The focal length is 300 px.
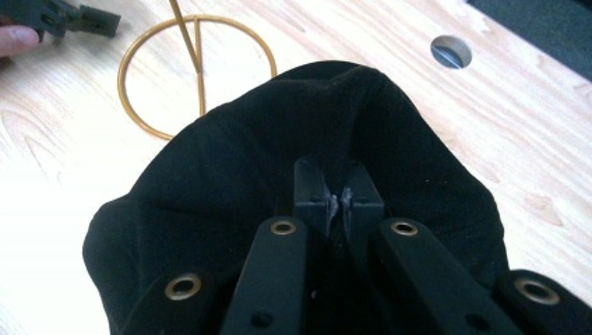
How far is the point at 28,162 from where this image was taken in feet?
0.884

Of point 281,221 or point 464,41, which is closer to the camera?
point 281,221

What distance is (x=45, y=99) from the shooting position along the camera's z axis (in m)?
0.292

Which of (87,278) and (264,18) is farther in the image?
(264,18)

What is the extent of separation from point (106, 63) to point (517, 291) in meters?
0.373

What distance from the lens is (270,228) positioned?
0.073 metres

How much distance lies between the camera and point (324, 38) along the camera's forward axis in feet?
1.144

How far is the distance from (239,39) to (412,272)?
0.335 metres

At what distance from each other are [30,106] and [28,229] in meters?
0.121

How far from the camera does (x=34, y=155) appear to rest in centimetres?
27.2

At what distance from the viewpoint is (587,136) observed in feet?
1.080

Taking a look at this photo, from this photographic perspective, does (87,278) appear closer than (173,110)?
Yes

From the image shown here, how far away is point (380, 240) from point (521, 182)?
31.2 centimetres

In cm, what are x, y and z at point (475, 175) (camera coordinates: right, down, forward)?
(18.0, 0.8, 30.2)

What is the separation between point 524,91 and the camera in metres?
0.344

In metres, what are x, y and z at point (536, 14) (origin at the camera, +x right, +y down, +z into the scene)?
(0.996, -0.630, 1.244)

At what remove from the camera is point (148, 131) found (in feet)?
0.944
